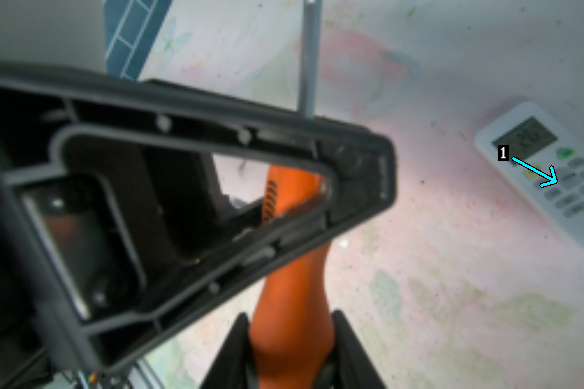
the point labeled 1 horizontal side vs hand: right
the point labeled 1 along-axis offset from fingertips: 11.9 cm
